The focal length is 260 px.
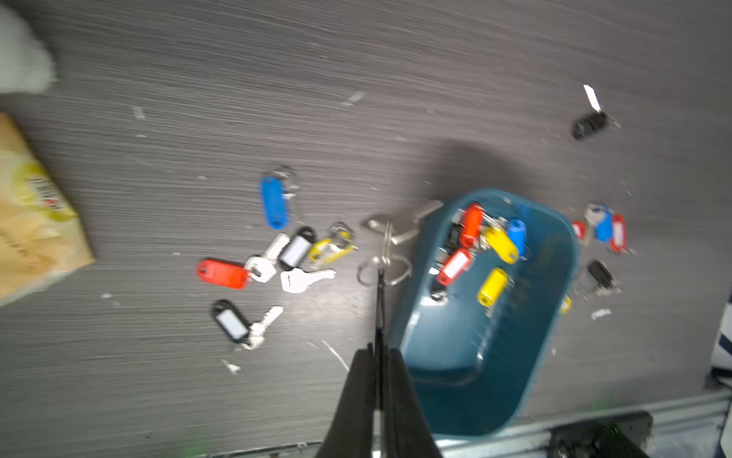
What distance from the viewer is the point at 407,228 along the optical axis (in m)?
0.29

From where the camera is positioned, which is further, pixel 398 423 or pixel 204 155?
pixel 204 155

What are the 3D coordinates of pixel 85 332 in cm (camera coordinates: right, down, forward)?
(-26.7, 9.7, 23.9)

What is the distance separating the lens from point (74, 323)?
23.6 centimetres

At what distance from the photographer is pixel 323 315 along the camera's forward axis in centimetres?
28.5

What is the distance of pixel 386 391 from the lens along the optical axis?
7.2cm

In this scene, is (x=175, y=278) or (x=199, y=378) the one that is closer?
(x=175, y=278)

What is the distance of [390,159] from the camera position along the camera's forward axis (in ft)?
0.89

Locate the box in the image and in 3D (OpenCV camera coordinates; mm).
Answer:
[475, 395], at (127, 200, 312)

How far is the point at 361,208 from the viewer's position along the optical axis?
274 millimetres

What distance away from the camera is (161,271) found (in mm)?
243

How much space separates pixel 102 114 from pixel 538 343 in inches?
18.11

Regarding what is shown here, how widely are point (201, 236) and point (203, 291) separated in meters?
0.05

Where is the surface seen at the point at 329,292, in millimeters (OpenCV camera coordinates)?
(-46, 73, 282)

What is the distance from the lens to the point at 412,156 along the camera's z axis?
0.908 feet

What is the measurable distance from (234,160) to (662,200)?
1.839ft

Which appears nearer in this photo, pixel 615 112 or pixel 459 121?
pixel 459 121

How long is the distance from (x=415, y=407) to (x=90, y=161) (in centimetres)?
30.8
